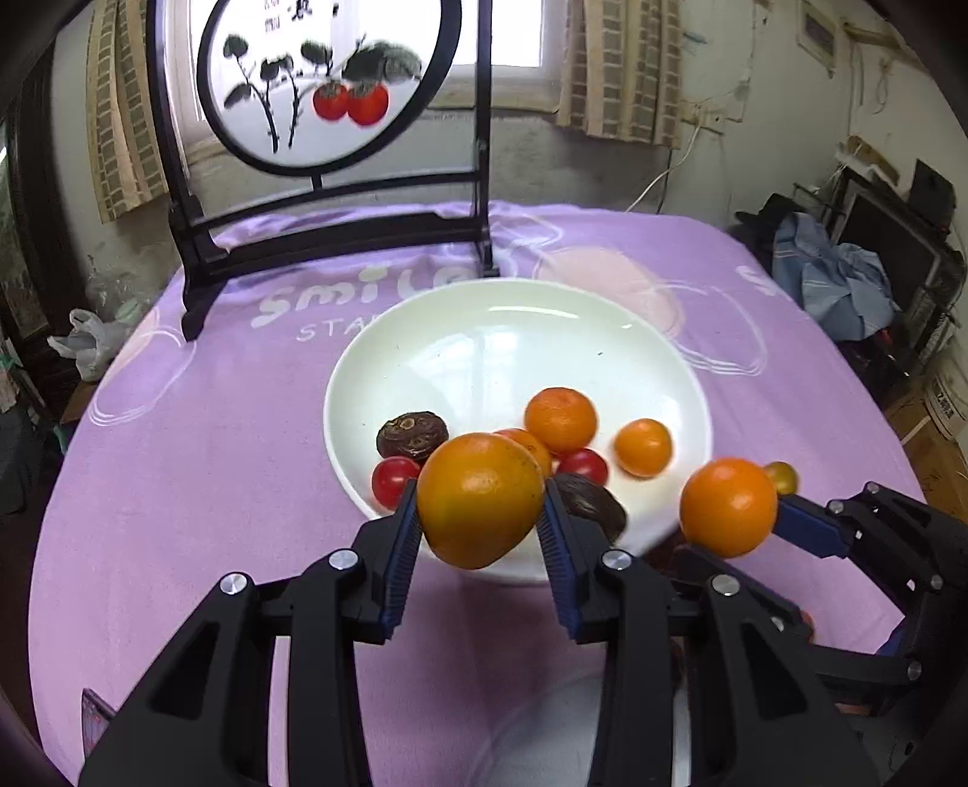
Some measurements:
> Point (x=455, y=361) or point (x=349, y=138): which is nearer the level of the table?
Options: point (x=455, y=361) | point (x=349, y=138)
point (x=455, y=361)
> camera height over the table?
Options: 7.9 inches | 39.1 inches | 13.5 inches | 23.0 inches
7.9 inches
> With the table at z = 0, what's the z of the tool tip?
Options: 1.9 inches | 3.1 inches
3.1 inches
